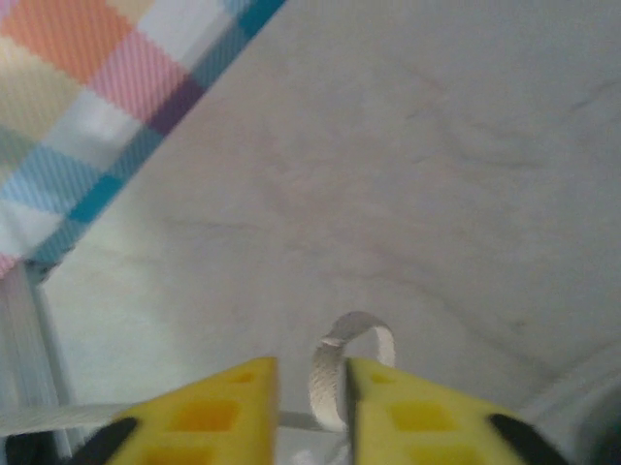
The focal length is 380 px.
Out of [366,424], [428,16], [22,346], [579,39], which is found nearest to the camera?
[366,424]

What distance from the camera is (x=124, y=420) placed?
6.4 cm

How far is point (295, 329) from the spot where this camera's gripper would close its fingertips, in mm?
222

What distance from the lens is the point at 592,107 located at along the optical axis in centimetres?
25.6

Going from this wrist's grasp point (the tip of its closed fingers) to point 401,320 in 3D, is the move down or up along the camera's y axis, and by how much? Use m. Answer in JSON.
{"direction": "down", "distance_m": 0.027}

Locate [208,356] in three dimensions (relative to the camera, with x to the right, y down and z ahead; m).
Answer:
(-0.088, 0.110, 0.342)

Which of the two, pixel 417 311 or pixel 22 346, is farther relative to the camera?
pixel 22 346

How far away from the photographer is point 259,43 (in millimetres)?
423

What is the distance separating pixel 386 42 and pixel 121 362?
406 mm

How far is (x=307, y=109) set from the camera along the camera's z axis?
1.201 feet

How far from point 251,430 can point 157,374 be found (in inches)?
13.50

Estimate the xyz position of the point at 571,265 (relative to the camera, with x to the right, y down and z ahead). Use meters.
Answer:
(0.167, 0.020, 0.237)

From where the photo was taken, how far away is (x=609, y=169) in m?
0.24

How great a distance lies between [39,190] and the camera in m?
0.48

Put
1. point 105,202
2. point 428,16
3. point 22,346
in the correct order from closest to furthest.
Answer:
point 428,16, point 22,346, point 105,202

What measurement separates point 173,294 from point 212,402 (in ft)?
1.09

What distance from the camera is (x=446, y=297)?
26.5cm

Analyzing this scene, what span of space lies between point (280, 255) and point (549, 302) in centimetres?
20.3

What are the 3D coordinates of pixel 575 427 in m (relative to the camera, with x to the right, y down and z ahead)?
(0.154, 0.111, 0.216)

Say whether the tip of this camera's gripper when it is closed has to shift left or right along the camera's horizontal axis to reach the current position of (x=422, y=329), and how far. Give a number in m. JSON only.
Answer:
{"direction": "right", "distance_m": 0.080}

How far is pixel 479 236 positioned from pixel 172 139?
351mm

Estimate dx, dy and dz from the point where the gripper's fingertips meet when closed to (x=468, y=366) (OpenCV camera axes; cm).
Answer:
(10.5, 5.2, 15.5)

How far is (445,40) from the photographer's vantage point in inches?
12.56

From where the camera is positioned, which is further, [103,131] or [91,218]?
[91,218]

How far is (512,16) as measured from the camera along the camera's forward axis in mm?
298

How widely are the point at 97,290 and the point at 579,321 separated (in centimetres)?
45.4

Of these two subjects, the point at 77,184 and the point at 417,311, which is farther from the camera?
the point at 77,184
